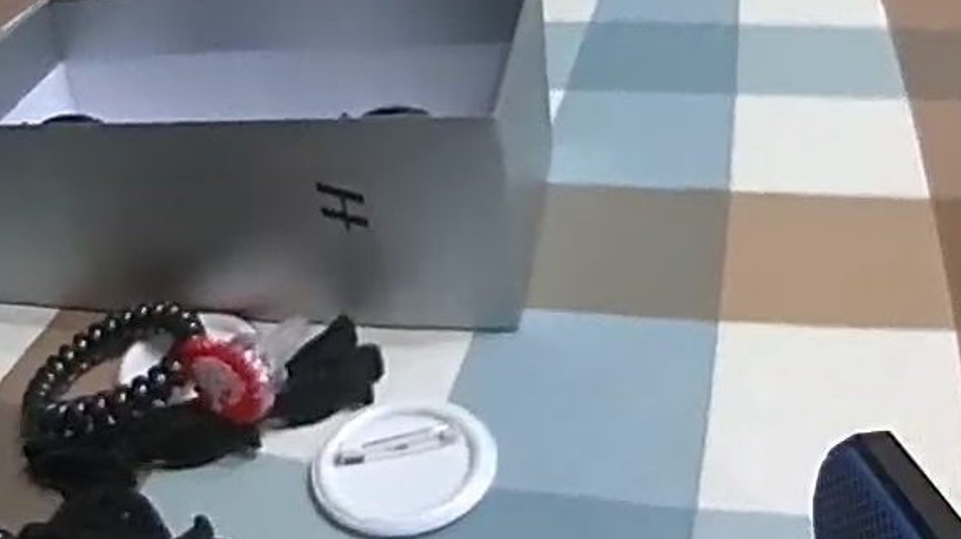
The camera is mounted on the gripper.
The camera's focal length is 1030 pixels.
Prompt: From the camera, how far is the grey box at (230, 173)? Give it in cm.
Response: 25.9 centimeters

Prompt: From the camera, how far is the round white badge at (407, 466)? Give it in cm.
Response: 22.6 centimeters

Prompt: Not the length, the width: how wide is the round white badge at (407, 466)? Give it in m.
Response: 0.042 meters

